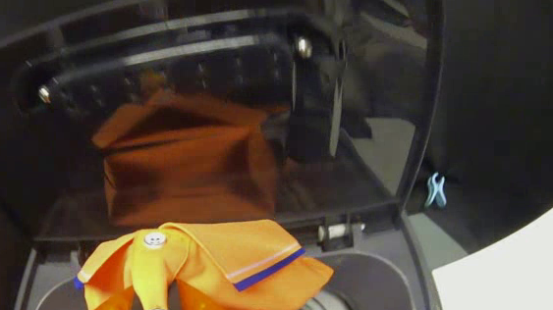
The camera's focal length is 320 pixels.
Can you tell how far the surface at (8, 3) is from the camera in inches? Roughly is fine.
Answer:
Estimated at 15 inches.
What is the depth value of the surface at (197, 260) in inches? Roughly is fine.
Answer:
It's roughly 6 inches from the lens.
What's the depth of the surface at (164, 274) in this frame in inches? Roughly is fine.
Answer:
The camera is 5 inches from the surface at (164, 274).
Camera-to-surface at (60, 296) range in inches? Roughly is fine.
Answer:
About 9 inches.
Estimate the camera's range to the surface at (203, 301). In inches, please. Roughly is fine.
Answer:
It's about 5 inches away.
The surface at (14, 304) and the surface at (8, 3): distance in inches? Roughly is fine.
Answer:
approx 25 inches
